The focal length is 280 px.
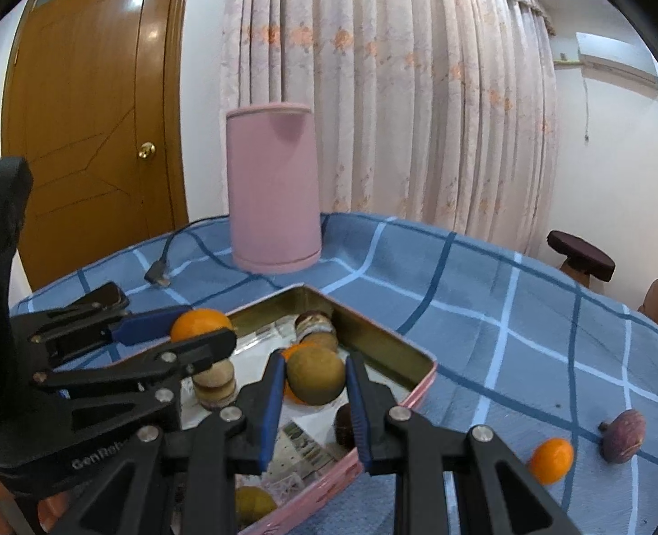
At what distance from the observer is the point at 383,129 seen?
3.576ft

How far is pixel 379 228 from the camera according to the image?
0.41 m

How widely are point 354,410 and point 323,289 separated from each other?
9.69 inches

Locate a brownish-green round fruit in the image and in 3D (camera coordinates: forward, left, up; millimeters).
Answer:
[315,376], at (104, 5, -43)

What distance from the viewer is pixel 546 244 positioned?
75.03 inches

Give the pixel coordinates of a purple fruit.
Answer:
(624, 435)

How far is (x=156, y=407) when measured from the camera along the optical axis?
0.07 meters

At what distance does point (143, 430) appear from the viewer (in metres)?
0.06

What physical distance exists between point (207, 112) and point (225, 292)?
85.6 cm

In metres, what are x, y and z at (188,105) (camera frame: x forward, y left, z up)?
(0.800, 0.504, 0.616)

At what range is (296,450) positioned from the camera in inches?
5.93

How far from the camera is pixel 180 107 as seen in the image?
0.79 meters

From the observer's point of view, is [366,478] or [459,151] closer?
[366,478]

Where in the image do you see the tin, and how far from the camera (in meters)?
(385, 340), 0.201 meters

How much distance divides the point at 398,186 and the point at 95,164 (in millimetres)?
1255

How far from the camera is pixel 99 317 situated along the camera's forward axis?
0.12 metres

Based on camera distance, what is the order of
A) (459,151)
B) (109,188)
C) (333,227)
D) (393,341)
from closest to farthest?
(393,341) < (333,227) < (109,188) < (459,151)

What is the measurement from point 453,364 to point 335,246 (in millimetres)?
271

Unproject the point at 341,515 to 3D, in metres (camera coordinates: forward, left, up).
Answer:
(0.111, -0.010, -0.141)

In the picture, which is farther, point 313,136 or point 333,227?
point 333,227
